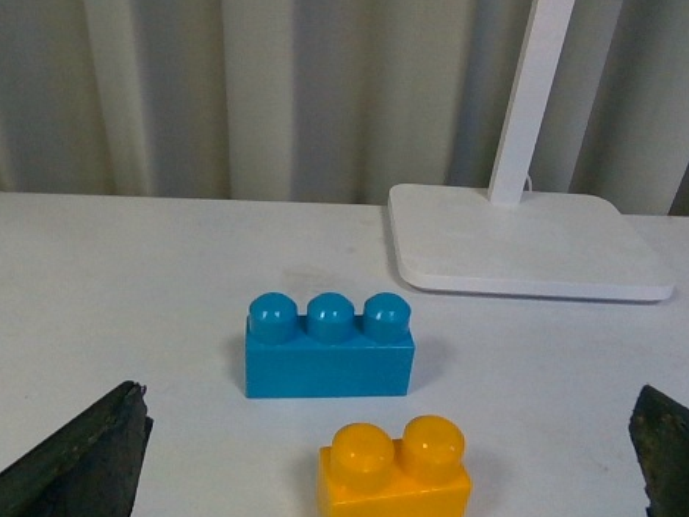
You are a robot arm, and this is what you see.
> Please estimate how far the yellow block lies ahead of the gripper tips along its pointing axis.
about 94 millimeters
